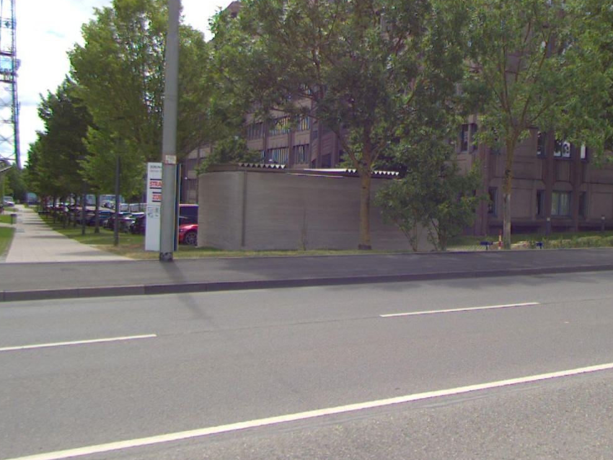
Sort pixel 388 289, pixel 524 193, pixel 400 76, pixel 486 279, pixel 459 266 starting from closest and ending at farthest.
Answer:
pixel 388 289, pixel 486 279, pixel 459 266, pixel 400 76, pixel 524 193

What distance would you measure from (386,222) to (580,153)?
79.5 feet

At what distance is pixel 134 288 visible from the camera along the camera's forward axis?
33.6 ft

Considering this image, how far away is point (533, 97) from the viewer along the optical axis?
18.9 m

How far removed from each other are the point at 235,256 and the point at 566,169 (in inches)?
1193

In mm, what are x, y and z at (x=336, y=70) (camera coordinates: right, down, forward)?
(686, -3513, 13878)

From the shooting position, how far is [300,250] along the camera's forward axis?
14897 mm

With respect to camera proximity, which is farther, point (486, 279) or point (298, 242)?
point (298, 242)

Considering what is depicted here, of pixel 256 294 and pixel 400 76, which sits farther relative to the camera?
pixel 400 76

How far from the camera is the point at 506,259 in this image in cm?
1440

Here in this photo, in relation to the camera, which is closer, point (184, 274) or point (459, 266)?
point (184, 274)

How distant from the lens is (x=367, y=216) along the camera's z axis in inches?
769

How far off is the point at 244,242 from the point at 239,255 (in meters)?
4.15

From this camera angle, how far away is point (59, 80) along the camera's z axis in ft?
106

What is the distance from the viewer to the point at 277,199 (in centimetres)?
1823

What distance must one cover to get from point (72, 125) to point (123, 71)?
16.7 m

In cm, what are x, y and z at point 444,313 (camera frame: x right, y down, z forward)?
(189, 110, 824)

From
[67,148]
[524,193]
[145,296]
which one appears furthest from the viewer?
[524,193]

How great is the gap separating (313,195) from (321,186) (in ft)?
1.28

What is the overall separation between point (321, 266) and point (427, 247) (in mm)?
5905

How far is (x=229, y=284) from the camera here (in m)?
10.9

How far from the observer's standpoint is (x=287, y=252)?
14.5 metres

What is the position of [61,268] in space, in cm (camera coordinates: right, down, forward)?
(-434, 66, 1136)
